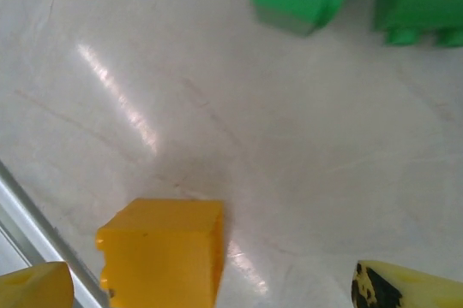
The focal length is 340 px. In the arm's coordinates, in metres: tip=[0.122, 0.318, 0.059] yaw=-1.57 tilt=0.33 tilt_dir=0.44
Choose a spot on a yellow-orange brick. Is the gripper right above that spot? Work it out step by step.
Yellow-orange brick: at (161, 245)
Where the gripper would land: (220, 244)
Error right in the picture ≈ -0.020 m
Error up in the picture ≈ 0.001 m
Picture right, in the arm's axes = (cos(yaw), sin(yaw)) = (cos(-1.57), sin(-1.57)) = (0.001, -1.000)
Picture up, in the arm's axes = (-sin(yaw), cos(yaw)) = (1.000, 0.001)
Move = error right × picture right + error up × picture up = -0.020 × (0.001, -1.000) + 0.001 × (1.000, 0.001) = (0.001, 0.020) m
Target = tip + move = (0.122, 0.318) + (0.001, 0.020) = (0.123, 0.338) m
Distance to move = √(0.001² + 0.020²) = 0.02002 m
Lined up (within 0.02 m)? 0.02002 ≥ 0.02, so no
